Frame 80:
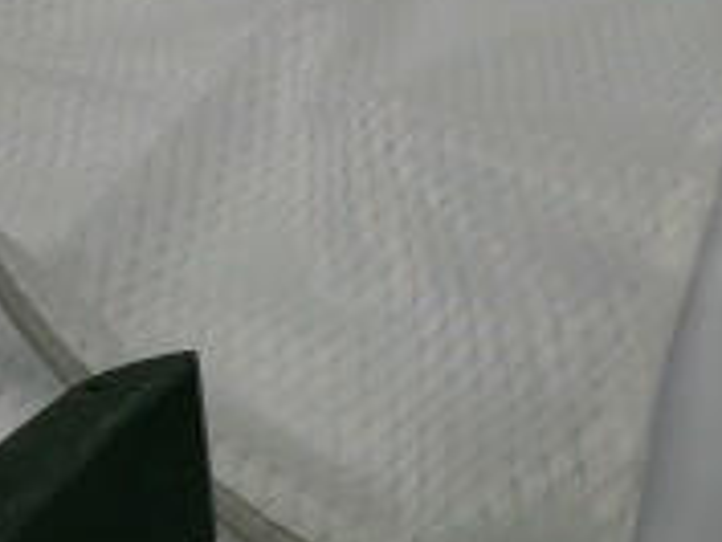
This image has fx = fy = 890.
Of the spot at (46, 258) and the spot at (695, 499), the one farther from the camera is the spot at (46, 258).
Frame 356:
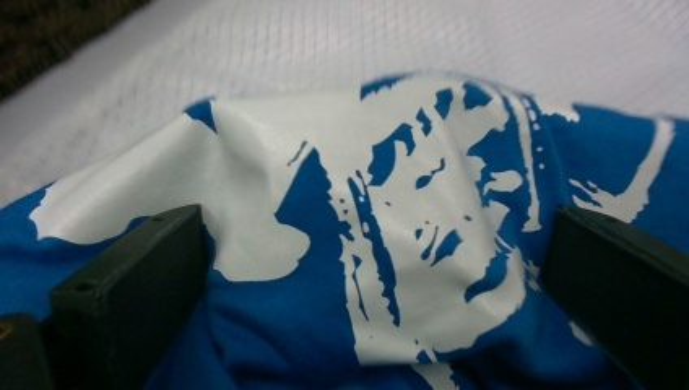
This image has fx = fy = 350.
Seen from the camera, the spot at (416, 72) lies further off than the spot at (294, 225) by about 9.0cm.
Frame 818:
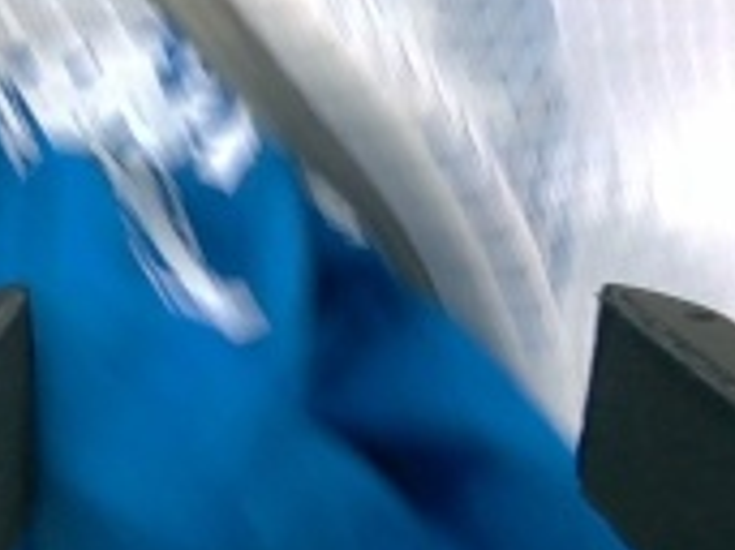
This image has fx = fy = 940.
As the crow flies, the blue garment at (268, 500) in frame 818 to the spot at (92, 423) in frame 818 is 1.9cm.
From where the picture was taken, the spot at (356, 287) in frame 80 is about 20.9cm away.
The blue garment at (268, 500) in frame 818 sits 8.8cm from the camera.
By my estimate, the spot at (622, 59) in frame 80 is 25.5cm from the camera.
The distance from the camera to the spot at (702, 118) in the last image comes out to 23.4cm.
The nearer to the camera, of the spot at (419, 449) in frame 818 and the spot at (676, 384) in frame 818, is the spot at (676, 384) in frame 818.
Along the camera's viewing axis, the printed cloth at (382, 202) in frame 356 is 8.0cm out.
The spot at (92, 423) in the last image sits 9.0cm from the camera.
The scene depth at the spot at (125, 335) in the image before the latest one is 6.1cm.
